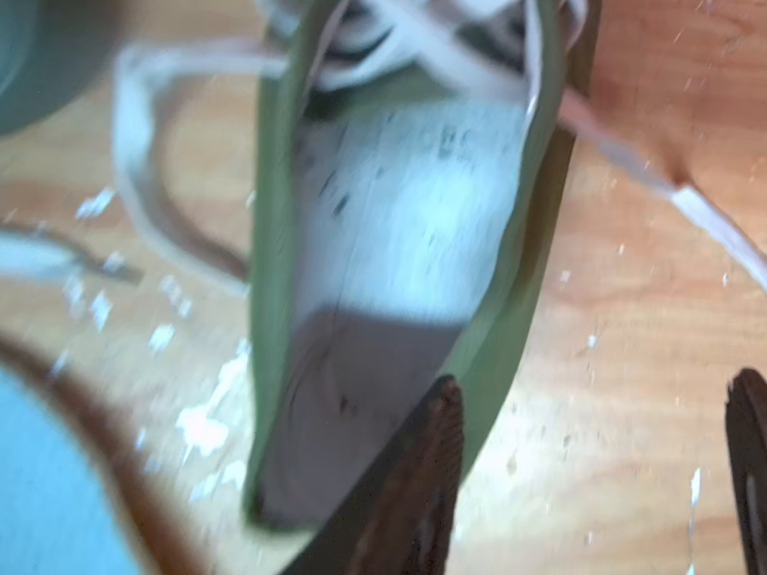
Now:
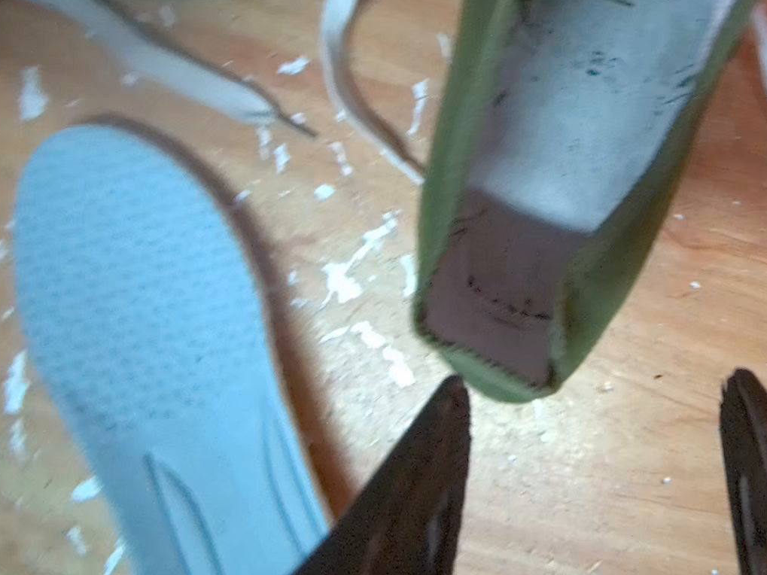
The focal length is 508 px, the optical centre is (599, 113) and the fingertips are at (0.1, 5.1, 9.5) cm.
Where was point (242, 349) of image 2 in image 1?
[90, 538]
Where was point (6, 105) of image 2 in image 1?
out of view
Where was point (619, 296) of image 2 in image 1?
[505, 379]
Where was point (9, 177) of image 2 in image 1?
out of view
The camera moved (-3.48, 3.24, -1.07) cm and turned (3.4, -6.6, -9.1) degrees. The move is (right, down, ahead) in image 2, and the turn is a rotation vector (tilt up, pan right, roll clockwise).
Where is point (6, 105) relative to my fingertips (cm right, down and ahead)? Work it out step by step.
In image 1: out of view, so can't triangulate
Depth by eye ≈ 20.2 cm
Right of the camera ≈ -23.7 cm
Down from the camera ≈ -0.2 cm
From the fingertips = (right, down, depth) - fingertips = (-23.7, -0.2, 20.2) - (0.1, 5.1, 9.5) = (-23.8, -5.3, 10.7) cm
Between the fingers? no
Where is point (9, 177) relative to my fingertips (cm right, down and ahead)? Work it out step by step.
In image 1: out of view, so can't triangulate
Depth by eye ≈ 20.0 cm
Right of the camera ≈ -23.4 cm
Down from the camera ≈ 2.4 cm
From the fingertips = (right, down, depth) - fingertips = (-23.4, 2.4, 20.0) - (0.1, 5.1, 9.5) = (-23.5, -2.7, 10.5) cm
Between the fingers? no
